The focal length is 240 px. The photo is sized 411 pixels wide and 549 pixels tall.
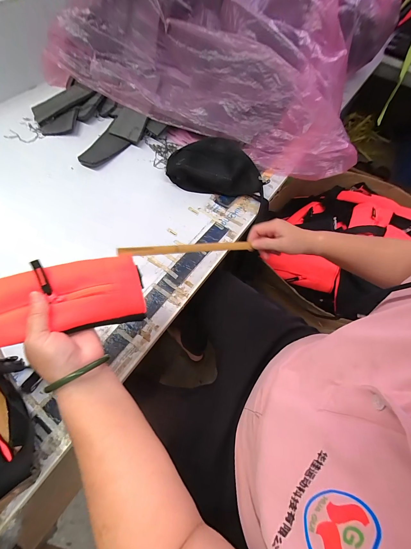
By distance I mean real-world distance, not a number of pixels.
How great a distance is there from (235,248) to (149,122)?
51.3 cm

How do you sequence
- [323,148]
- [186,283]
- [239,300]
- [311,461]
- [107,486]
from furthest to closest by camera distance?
[323,148], [239,300], [186,283], [107,486], [311,461]

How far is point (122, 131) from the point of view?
69.9cm

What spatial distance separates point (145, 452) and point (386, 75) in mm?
1822

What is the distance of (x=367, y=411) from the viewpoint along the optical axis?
19.6cm

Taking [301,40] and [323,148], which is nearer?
[323,148]

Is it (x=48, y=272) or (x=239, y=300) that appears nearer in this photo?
(x=48, y=272)

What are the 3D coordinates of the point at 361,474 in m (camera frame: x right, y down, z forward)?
(0.107, 0.137, 0.164)

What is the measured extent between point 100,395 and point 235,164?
54.5 centimetres

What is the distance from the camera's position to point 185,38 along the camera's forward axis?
29.78 inches

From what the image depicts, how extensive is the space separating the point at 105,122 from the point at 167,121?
0.761 feet

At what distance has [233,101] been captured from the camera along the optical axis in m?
0.661

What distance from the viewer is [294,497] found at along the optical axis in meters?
0.175

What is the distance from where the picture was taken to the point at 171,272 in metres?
0.512

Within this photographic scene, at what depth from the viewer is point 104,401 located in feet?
0.841

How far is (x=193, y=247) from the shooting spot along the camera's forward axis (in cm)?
41.2

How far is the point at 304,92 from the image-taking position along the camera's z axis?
614 mm

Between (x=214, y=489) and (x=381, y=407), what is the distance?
28.6cm

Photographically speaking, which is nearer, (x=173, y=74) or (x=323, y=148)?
(x=323, y=148)

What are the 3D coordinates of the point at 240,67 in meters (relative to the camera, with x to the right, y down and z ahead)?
(0.100, -0.587, 0.680)

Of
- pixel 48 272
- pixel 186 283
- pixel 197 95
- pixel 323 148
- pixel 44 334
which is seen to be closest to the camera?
pixel 44 334

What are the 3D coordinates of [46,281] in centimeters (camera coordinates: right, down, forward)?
(-19.5, 0.9, 29.3)

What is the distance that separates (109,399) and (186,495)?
0.426ft
